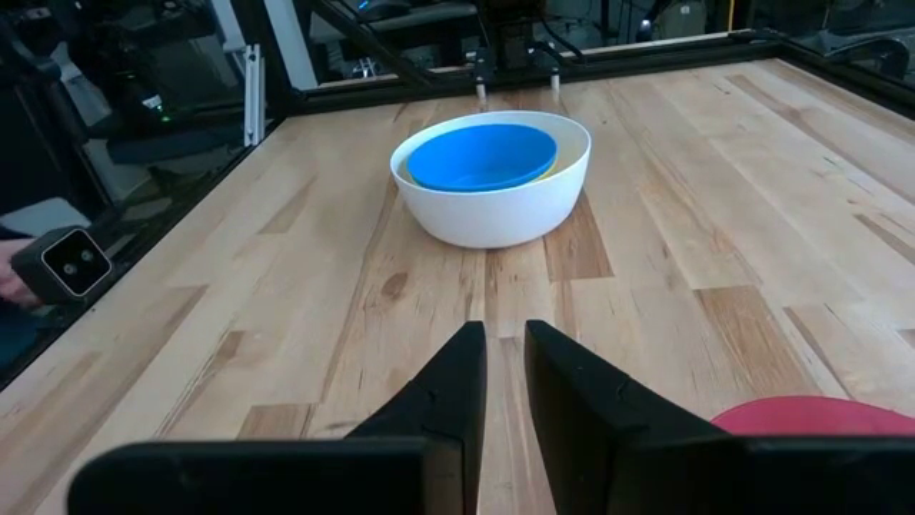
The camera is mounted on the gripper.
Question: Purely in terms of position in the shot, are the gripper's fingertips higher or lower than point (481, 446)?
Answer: Higher.

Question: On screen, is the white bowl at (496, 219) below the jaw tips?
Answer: No.

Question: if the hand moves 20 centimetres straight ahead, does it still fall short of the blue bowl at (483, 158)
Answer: Yes.

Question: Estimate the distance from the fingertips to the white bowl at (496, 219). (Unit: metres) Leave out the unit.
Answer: 0.220

